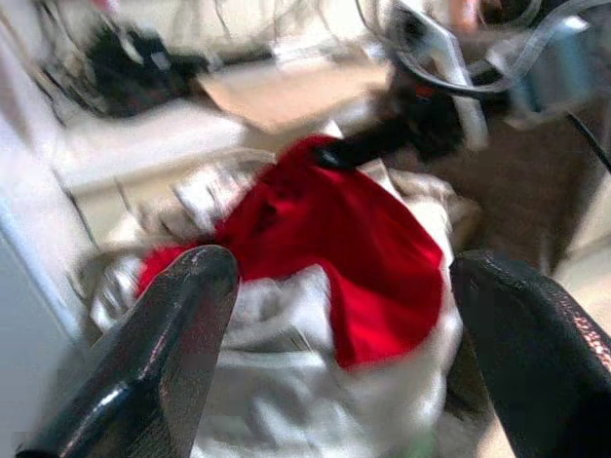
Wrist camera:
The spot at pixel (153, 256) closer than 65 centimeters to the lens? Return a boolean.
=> True
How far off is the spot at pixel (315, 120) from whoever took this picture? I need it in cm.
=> Approx. 63.8 centimeters.
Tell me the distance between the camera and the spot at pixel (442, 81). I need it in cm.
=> Approx. 25.1 centimeters.
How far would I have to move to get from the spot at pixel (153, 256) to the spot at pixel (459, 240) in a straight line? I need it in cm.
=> Approx. 38.3 centimeters.
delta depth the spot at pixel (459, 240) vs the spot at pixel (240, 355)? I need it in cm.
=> Approx. 22.4 centimeters.
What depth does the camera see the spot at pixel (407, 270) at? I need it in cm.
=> Approx. 32.9 centimeters.
